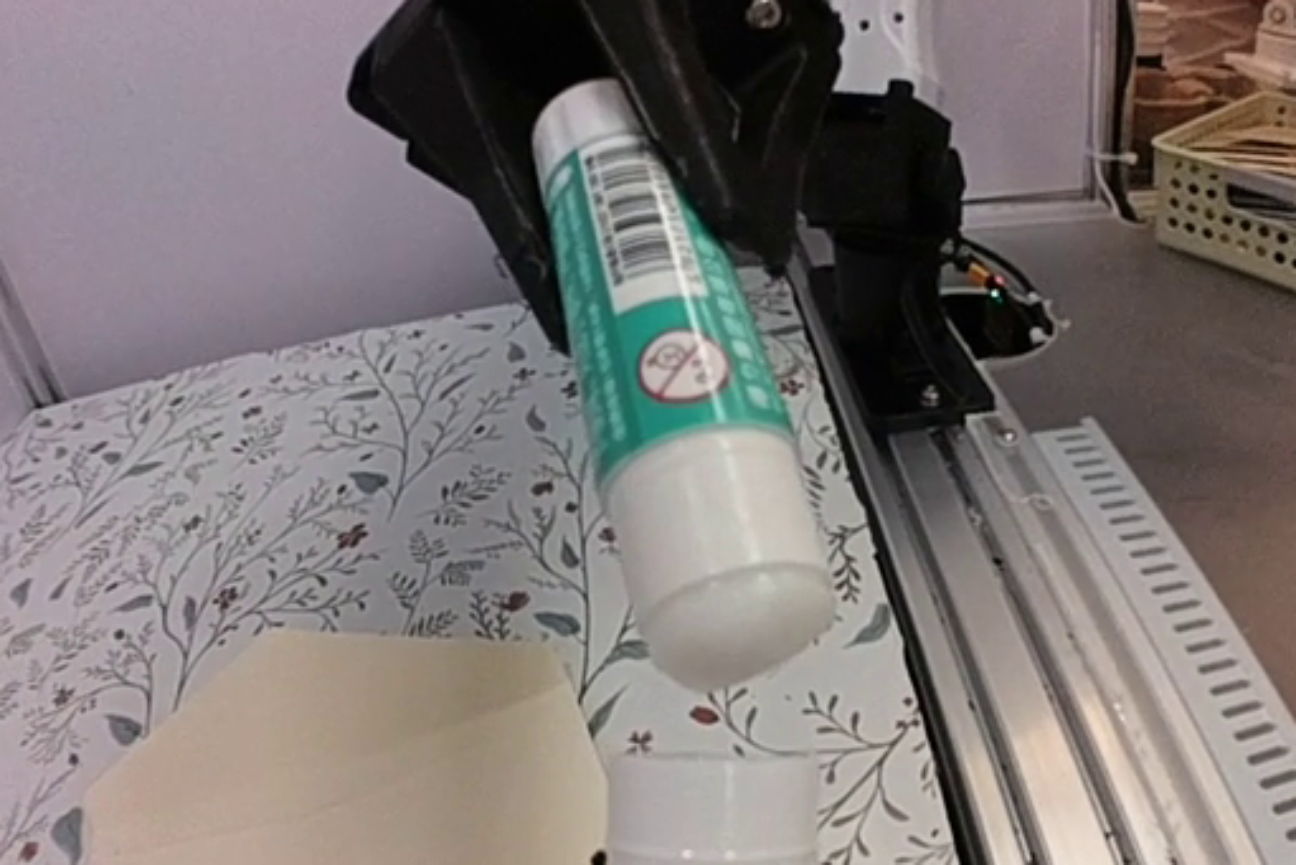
Prompt: Is the cream envelope near (346, 838) found to the left or right of the glue stick near (696, 457) in this wrist-cam image?
Response: left

Prompt: The small white cap near (711, 838) is the destination. Which way should the cream envelope near (346, 838) be pushed: left or right?
Response: right

Prompt: Hey, can you tell me if the glue stick near (696, 457) is narrower than 0.9 cm? Return a boolean.
Response: false

Prompt: Suppose the small white cap near (711, 838) doesn't move. Would the cream envelope near (346, 838) have to travel farther from the camera or closer to the camera to reach it?
Response: closer

Prompt: Would getting the cream envelope near (346, 838) to the glue stick near (696, 457) involve moving it closer to the camera or farther from the camera?
Response: closer

Prompt: Looking from the small white cap near (711, 838) in the image, is the glue stick near (696, 457) up or down?
Response: up

